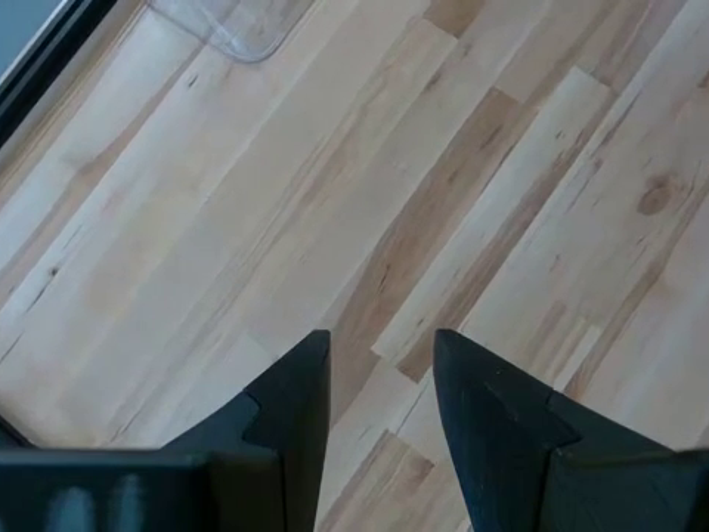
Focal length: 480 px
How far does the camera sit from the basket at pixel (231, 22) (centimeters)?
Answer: approx. 41.3 cm
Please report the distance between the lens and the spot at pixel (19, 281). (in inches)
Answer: approx. 15.5 in
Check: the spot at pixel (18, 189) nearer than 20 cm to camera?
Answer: no
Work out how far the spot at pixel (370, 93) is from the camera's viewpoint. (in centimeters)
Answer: approx. 39.6 cm
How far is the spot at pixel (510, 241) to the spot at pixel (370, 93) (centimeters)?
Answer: approx. 16.6 cm
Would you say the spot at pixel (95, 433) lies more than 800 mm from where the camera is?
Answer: no
